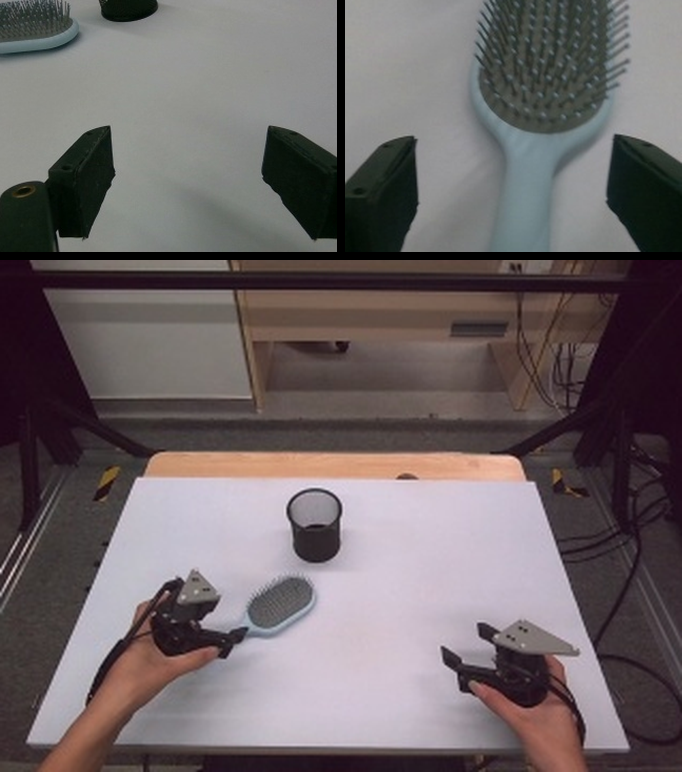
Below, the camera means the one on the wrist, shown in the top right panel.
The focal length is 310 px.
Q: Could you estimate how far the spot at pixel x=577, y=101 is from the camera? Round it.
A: 15 cm
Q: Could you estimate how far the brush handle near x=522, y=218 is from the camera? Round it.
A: 14 cm
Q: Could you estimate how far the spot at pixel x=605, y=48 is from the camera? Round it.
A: 15 cm
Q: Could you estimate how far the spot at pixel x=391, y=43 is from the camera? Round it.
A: 18 cm
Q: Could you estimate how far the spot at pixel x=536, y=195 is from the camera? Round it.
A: 14 cm
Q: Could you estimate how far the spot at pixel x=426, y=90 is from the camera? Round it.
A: 17 cm
